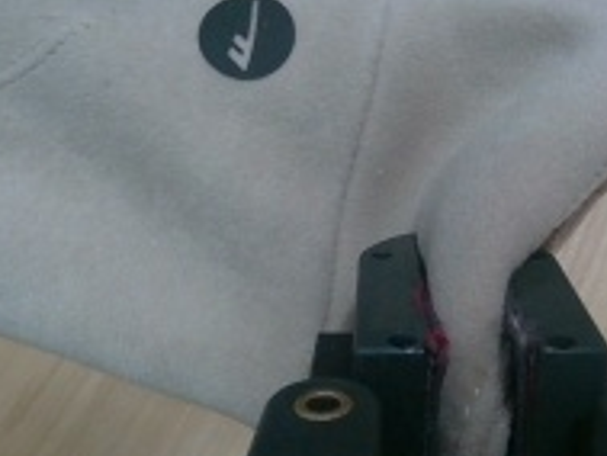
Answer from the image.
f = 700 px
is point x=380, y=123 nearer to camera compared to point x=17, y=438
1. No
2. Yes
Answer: 2
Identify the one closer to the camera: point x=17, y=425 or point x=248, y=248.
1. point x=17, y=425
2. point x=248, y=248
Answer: 2
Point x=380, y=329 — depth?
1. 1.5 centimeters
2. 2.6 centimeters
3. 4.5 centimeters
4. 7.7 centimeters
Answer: 4
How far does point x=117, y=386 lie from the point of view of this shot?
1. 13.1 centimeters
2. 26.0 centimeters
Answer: 2
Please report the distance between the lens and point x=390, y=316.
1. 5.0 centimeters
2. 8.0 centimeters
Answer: 2
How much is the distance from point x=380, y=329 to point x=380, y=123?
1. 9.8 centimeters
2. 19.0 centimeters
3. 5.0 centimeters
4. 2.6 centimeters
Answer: 3
